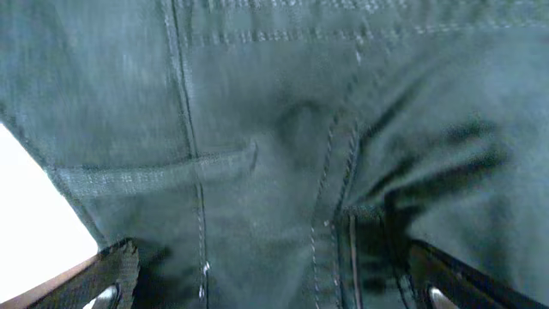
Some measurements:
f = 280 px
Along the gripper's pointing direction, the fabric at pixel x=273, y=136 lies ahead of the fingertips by 3.2 cm.
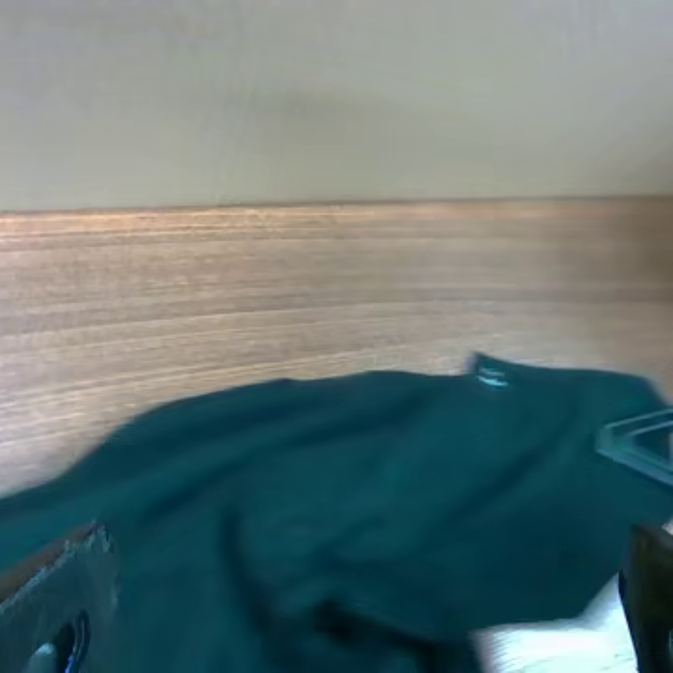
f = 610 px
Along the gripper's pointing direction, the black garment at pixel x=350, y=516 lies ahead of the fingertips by 24.1 cm.
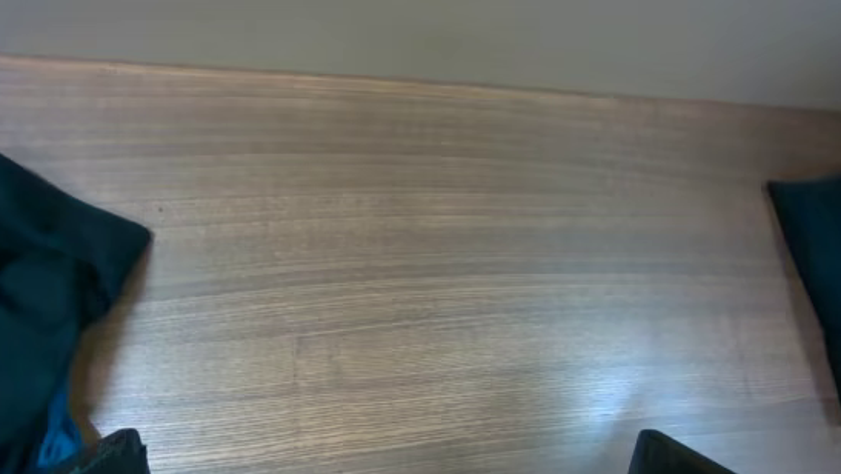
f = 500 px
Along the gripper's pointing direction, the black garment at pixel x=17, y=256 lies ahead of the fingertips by 25.4 cm.
